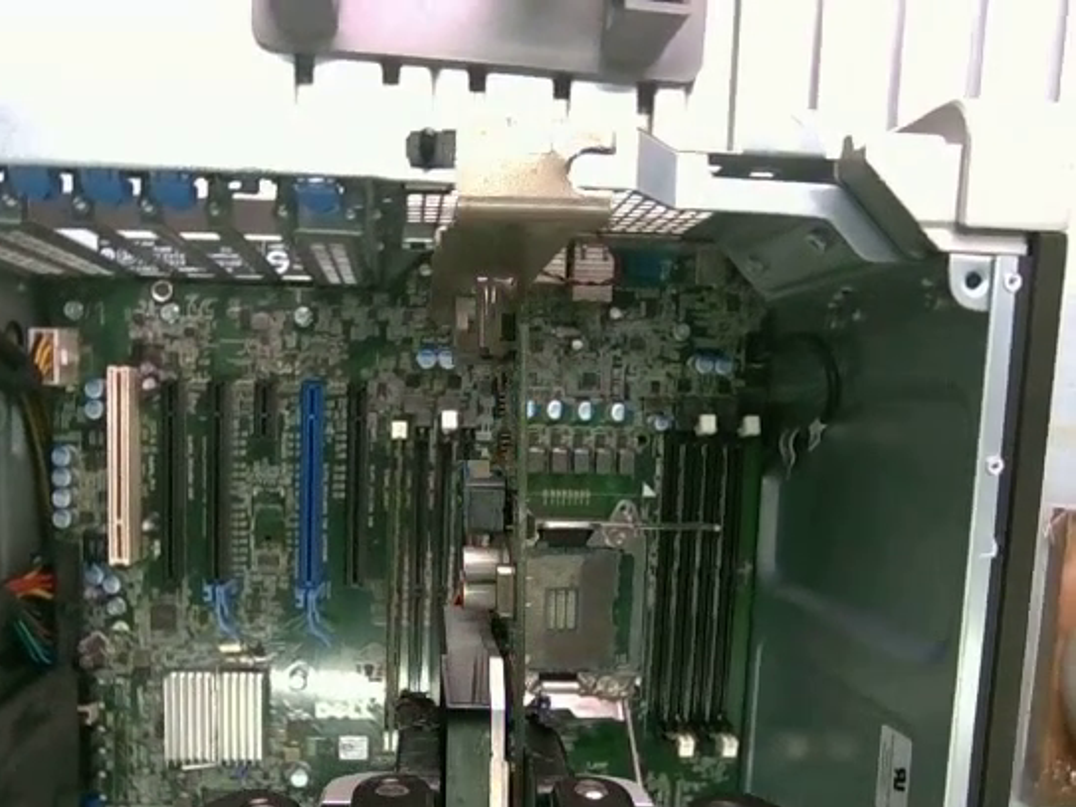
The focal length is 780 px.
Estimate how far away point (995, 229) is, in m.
0.21
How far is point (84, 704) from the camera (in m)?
0.35
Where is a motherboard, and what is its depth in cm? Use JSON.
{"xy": [272, 461], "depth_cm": 35.1}
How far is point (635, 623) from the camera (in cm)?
36.4
